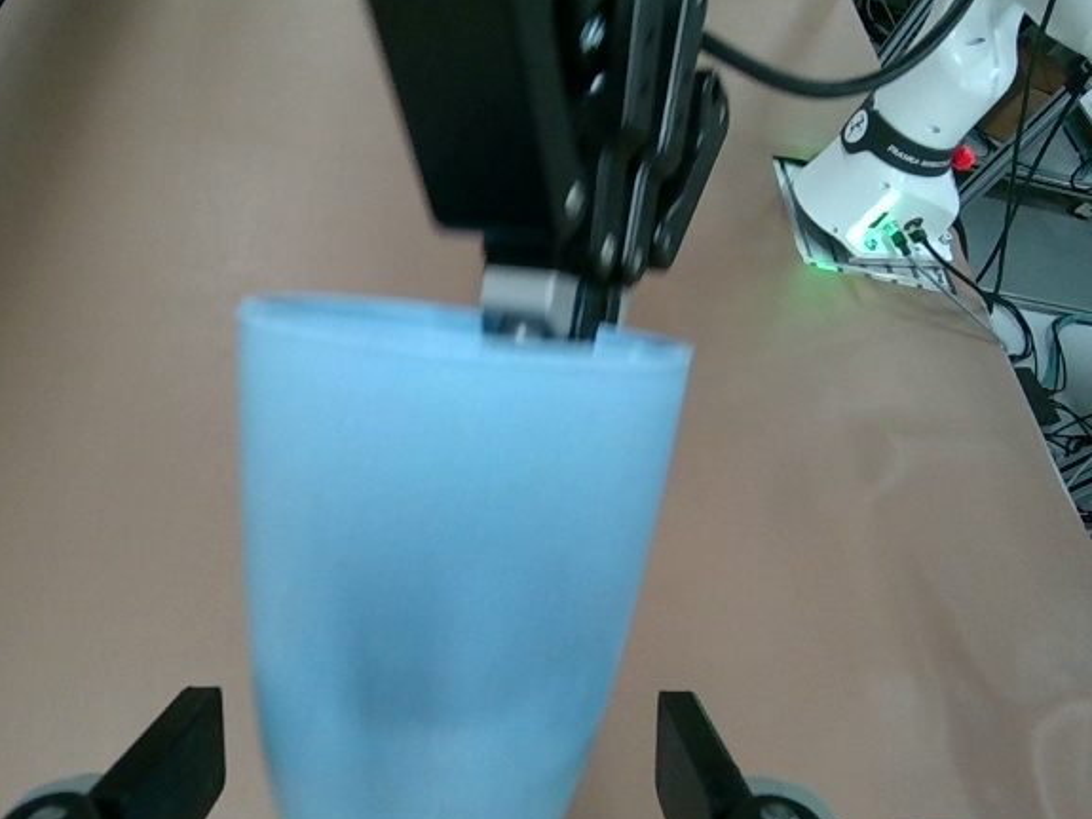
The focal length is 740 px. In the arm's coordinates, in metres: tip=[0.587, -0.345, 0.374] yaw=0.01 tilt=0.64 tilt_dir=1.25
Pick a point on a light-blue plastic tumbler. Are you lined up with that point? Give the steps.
Light-blue plastic tumbler: pixel (452, 483)
Spot straight below the gripper: (419, 728)
Gap right in the image ≈ -0.001 m
Gap up in the image ≈ 0.048 m
Image right, in the arm's axes = (cos(yaw), sin(yaw)) = (cos(0.01), sin(0.01)) = (1.000, 0.010)
Image up, in the arm's axes = (-sin(yaw), cos(yaw)) = (-0.010, 1.000)
Move = gap right × image right + gap up × image up = -0.001 × (1.000, 0.010) + 0.048 × (-0.010, 1.000) = (-0.001, 0.048) m
Target = tip + move = (0.587, -0.345) + (-0.001, 0.048) = (0.586, -0.297) m
Distance to move = √((-0.001)² + 0.048²) = 0.048 m
Lined up (within 0.02 m)? 0.048 ≥ 0.02, so no
